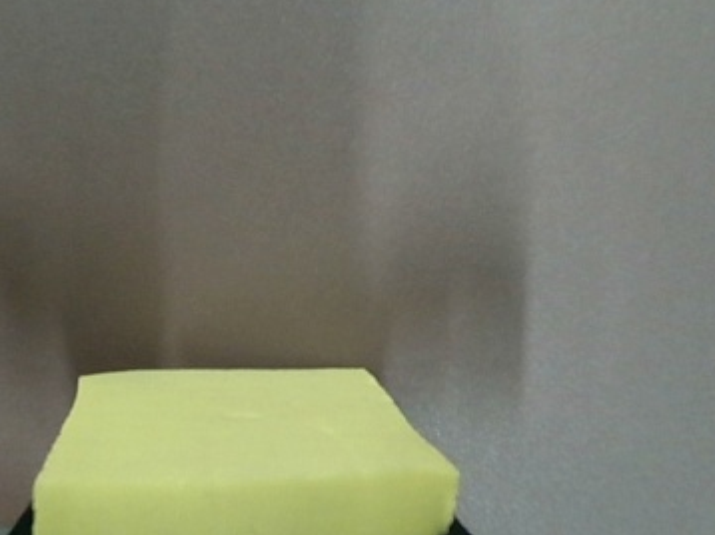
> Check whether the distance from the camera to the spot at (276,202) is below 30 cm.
Yep
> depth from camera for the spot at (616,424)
The camera is separated from the spot at (616,424) by 18.2 cm.
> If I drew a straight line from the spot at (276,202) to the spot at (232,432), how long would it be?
The vector from the spot at (276,202) to the spot at (232,432) has a length of 5.7 cm.
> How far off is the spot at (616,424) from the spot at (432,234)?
Measured in 3D, the distance from the spot at (432,234) to the spot at (616,424) is 6.0 cm.
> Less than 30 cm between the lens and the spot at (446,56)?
Yep
